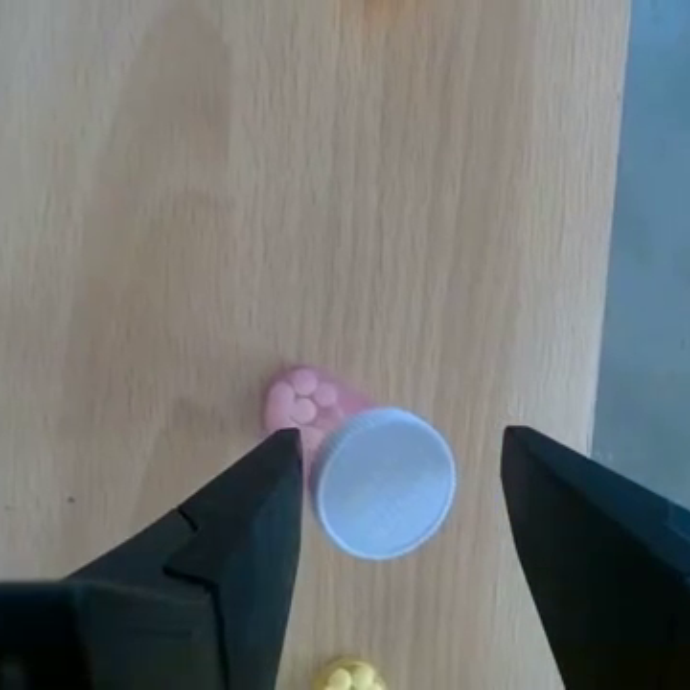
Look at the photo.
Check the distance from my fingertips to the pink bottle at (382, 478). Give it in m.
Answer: 0.007
